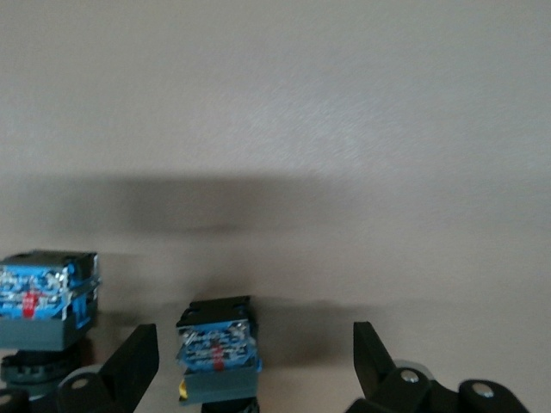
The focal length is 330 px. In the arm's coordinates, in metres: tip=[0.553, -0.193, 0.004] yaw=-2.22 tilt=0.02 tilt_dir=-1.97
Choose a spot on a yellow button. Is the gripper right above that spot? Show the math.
Yellow button: pixel (182, 390)
Going straight down, the gripper lands at: (255, 329)
Gap right in the image ~ -0.035 m
Gap up in the image ~ -0.029 m
Image right, in the arm's axes = (cos(yaw), sin(yaw)) = (cos(-2.22), sin(-2.22)) = (-0.605, -0.797)
Image up, in the arm's axes = (-sin(yaw), cos(yaw)) = (0.797, -0.605)
Move = gap right * image right + gap up * image up = -0.035 * (-0.605, -0.797) + (-0.029) * (0.797, -0.605) = (-0.002, 0.045) m
Target = tip + move = (0.553, -0.193) + (-0.002, 0.045) = (0.551, -0.148) m
Length of the move = sqrt((-0.002)**2 + 0.045**2) = 0.045 m
Lined up (within 0.02 m)? 0.045 >= 0.02, so no
